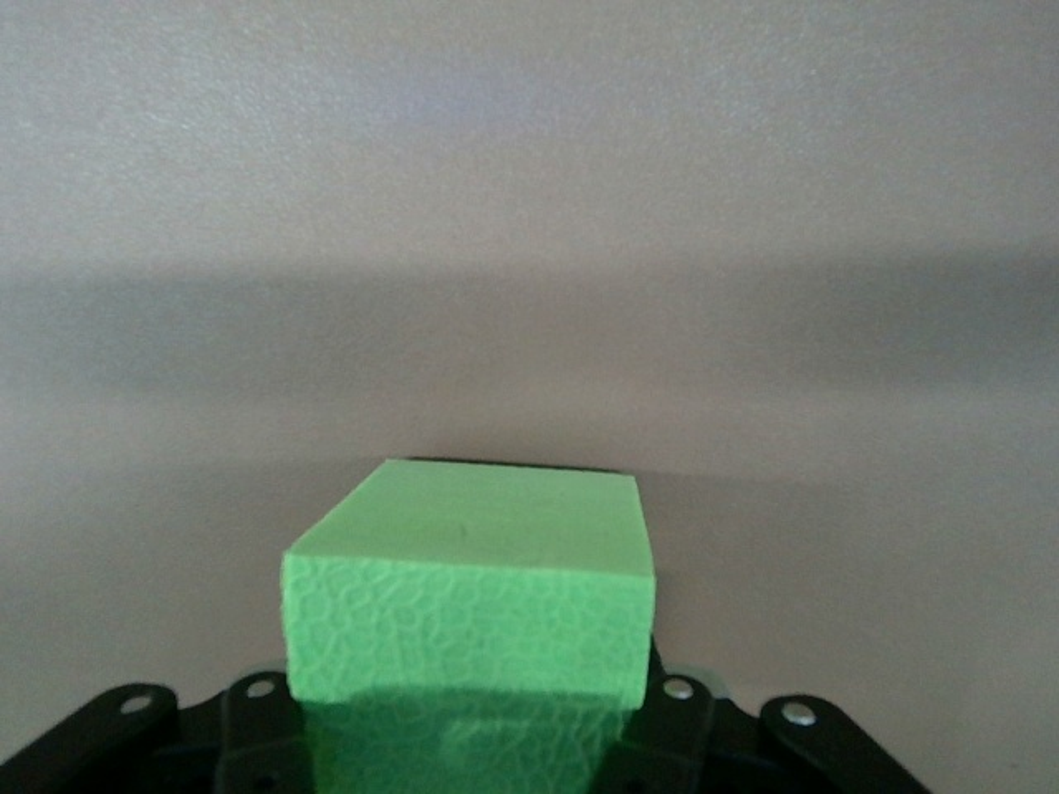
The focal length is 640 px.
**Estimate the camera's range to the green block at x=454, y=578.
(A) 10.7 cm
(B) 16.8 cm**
A

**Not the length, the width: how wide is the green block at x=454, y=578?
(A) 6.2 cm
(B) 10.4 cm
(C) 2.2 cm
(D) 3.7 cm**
A

